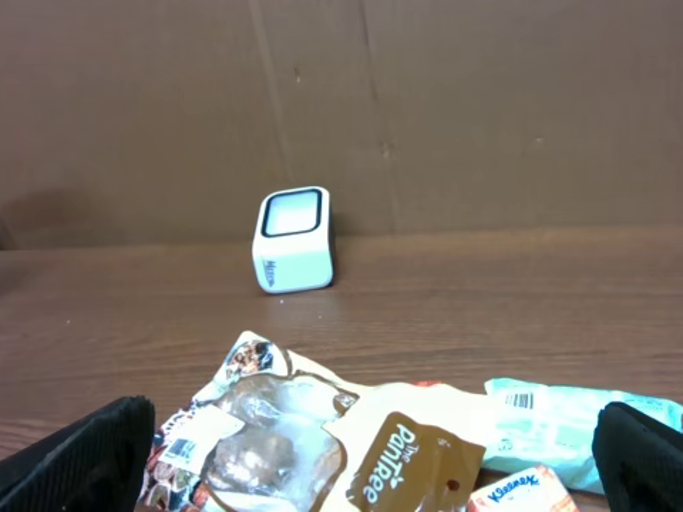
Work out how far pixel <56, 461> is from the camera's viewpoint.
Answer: 2.8 inches
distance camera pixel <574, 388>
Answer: 11.8 inches
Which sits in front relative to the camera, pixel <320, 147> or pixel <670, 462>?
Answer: Pixel <670, 462>
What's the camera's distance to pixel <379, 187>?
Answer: 24.8 inches
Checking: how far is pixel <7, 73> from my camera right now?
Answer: 29.8 inches
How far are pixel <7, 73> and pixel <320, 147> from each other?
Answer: 20.8 inches
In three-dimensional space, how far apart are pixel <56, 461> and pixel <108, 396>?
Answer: 16.3 inches
